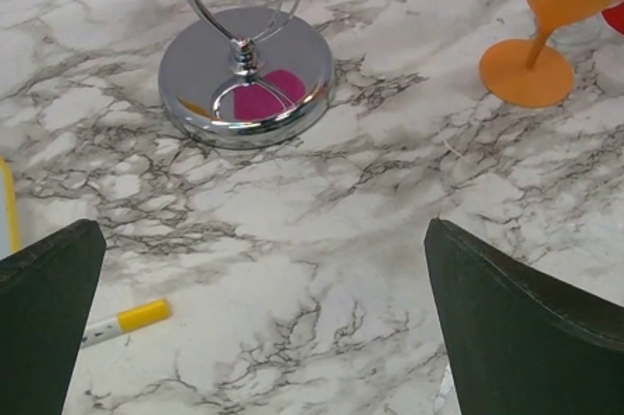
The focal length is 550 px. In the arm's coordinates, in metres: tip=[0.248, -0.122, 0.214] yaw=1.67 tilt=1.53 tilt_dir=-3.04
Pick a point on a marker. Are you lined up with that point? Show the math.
Marker: pixel (152, 312)
Going straight down, the gripper lands at: (290, 412)
Gap right in the image ≈ -0.086 m
Gap up in the image ≈ 0.058 m
Image right, in the arm's axes = (cos(yaw), sin(yaw)) = (cos(1.67), sin(1.67)) = (-0.099, 0.995)
Image up, in the arm's axes = (-sin(yaw), cos(yaw)) = (-0.995, -0.099)
Move = gap right × image right + gap up × image up = -0.086 × (-0.099, 0.995) + 0.058 × (-0.995, -0.099) = (-0.049, -0.091) m
Target = tip + move = (0.248, -0.122) + (-0.049, -0.091) = (0.199, -0.213) m
Length of the move = √((-0.049)² + (-0.091)²) = 0.103 m
Lined up (within 0.02 m)? 0.103 ≥ 0.02, so no
